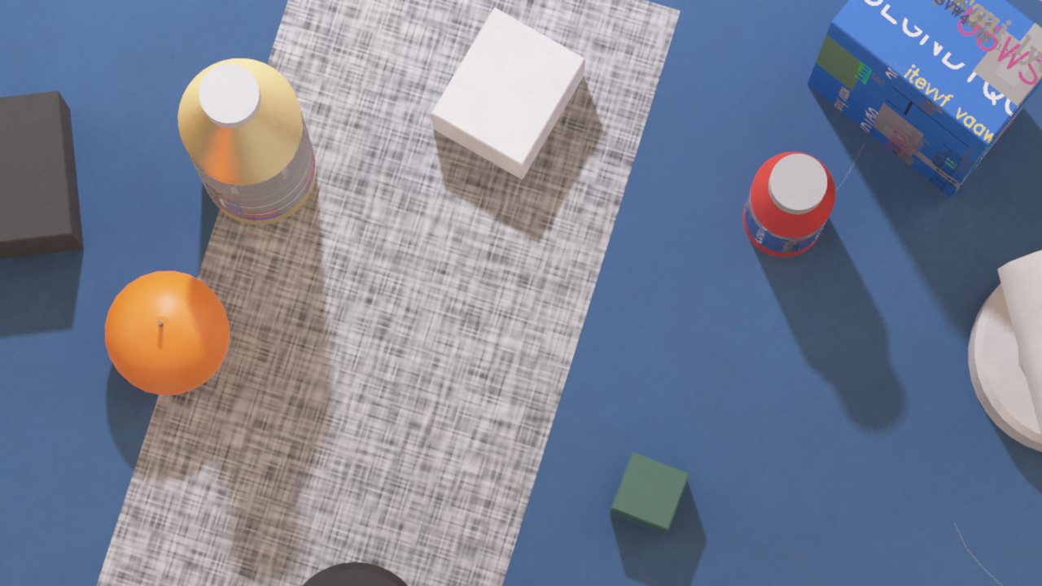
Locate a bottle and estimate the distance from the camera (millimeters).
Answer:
[789,204], 1804 millimeters

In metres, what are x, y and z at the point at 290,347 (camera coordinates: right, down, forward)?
(-0.127, 0.030, 1.902)

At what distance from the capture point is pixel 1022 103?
1.793 meters

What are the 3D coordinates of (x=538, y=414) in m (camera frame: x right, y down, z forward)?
(0.010, 0.067, 1.896)

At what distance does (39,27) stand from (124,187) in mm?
104

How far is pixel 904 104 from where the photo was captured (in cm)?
181.1

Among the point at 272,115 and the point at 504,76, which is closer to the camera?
the point at 272,115

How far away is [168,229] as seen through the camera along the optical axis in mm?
1912

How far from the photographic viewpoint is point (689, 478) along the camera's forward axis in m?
1.891

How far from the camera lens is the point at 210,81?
1.718 m

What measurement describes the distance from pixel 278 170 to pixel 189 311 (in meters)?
0.107

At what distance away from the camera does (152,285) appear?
1.852 meters

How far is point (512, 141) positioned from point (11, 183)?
272 millimetres

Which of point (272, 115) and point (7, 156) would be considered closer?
point (272, 115)

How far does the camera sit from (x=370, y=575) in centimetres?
177.3

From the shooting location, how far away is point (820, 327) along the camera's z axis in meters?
1.904

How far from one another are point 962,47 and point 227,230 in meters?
0.424
